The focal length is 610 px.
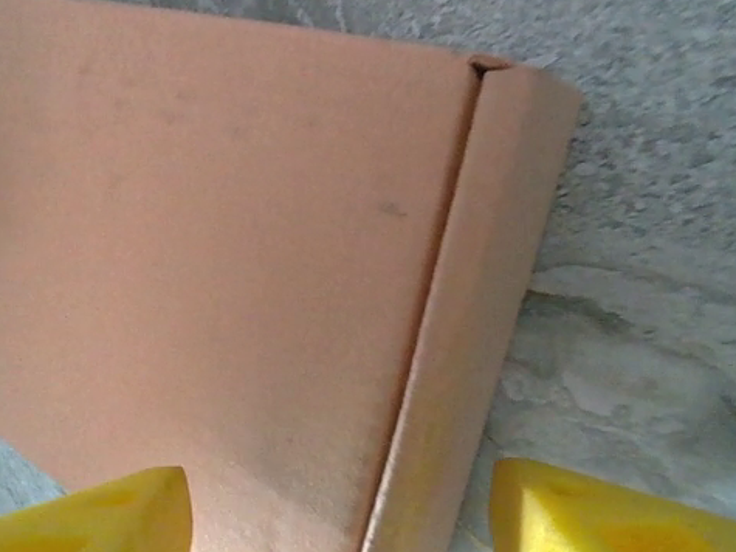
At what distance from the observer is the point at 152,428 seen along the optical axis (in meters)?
0.113

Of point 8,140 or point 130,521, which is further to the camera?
point 8,140

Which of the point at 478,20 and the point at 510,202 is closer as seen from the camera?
the point at 510,202

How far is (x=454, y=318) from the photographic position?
83 mm

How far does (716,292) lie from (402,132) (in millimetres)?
60

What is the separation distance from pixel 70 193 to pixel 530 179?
0.086 meters

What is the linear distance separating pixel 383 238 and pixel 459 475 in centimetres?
5.7

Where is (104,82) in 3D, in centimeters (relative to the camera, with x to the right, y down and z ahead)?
(-4.8, -3.5, 10.6)

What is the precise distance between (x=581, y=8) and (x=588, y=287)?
4.8 centimetres

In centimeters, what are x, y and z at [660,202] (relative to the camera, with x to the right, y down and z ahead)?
(4.8, -1.2, 10.3)

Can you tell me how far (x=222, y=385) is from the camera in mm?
102

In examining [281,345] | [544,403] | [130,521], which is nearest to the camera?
[130,521]

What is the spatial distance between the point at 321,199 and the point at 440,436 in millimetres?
40

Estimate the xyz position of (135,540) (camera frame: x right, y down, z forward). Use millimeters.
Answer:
(-28, 31, 71)

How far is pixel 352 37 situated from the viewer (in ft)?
0.264

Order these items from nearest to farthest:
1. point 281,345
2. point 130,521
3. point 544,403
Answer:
point 130,521 → point 281,345 → point 544,403

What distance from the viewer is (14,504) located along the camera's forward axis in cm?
22.6

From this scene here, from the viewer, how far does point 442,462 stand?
0.099m

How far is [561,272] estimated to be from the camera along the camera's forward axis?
11.2 centimetres

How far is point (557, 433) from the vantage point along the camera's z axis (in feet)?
0.386

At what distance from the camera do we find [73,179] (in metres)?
0.114

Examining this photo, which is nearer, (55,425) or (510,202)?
(510,202)

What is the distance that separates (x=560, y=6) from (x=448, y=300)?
0.059 metres
